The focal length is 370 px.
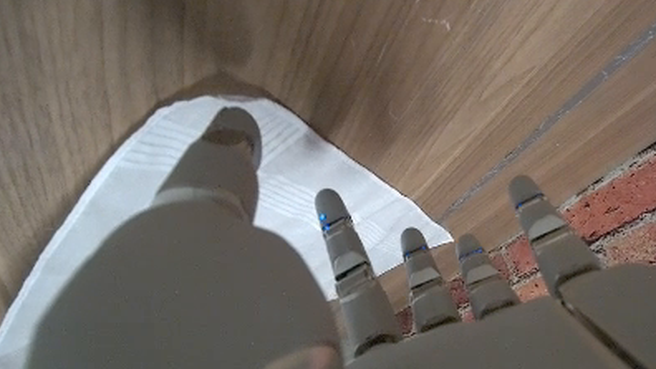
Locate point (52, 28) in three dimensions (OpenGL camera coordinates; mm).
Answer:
(-88, 45, -143)

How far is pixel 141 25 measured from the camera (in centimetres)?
14.9

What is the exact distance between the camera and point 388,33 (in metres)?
0.179

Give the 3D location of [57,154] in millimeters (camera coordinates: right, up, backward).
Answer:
(-117, 10, -186)

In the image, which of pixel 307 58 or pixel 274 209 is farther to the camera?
pixel 274 209

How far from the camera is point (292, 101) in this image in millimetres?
198

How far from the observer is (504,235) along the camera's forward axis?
0.562m

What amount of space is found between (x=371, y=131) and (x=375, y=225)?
0.140 m

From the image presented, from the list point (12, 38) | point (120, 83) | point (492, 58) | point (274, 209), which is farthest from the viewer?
point (274, 209)

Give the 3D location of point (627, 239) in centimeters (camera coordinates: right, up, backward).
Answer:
(40.8, -6.7, -44.2)

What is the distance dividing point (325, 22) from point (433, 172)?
0.175 metres

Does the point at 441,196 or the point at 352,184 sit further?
the point at 441,196

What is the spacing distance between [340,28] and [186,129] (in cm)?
8.3

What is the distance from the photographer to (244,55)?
169 mm

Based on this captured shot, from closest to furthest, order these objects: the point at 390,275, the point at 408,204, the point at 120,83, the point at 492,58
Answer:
the point at 120,83
the point at 492,58
the point at 408,204
the point at 390,275

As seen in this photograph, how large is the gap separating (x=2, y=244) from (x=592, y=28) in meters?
0.354

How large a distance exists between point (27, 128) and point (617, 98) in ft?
1.293

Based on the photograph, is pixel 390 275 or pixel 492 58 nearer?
pixel 492 58

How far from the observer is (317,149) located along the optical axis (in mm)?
232

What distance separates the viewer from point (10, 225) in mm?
216

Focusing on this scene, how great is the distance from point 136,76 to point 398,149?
0.159 metres

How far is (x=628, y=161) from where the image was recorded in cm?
44.8

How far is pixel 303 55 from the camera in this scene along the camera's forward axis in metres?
0.176
